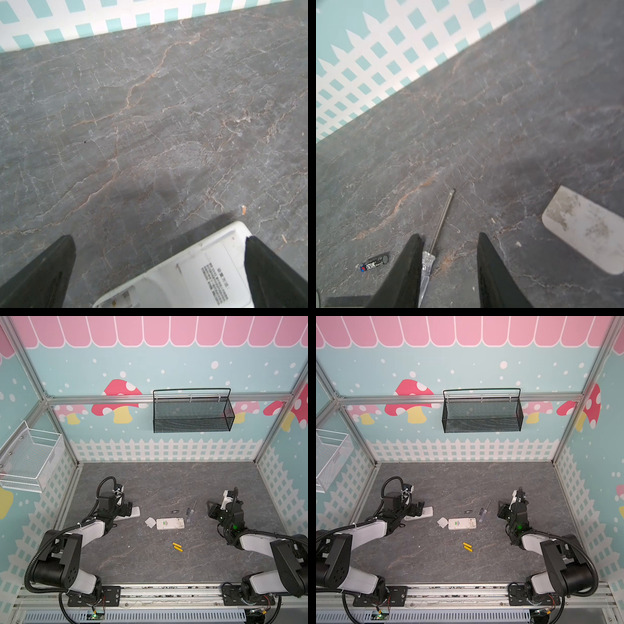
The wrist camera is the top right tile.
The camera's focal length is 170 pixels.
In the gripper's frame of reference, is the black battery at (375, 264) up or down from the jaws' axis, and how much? 141 mm down in the tool frame.
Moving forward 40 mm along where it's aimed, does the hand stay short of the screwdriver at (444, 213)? Yes
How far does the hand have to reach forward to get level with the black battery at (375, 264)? About 75 mm along the axis.
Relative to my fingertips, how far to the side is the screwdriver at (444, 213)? Approximately 4 mm left.
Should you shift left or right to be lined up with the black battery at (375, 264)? Left, that's it.
